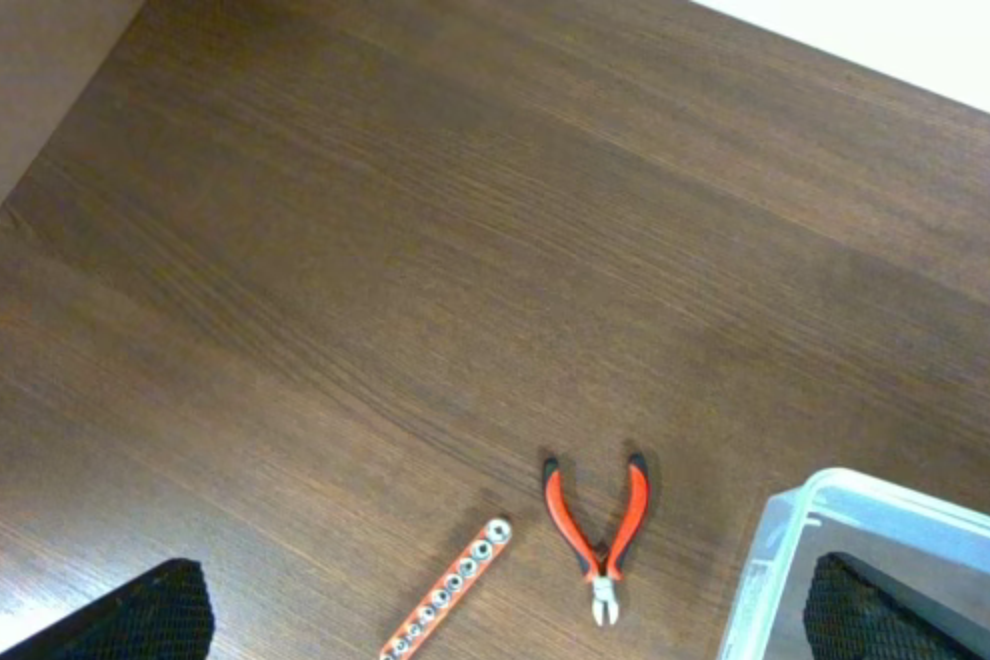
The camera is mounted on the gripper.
Does reaching the pliers near (599, 559) mean moving the hand left or right? -> right
Robot self-check: advance 50 cm in gripper direction; still short of the pliers near (599, 559)? True or false? -> false
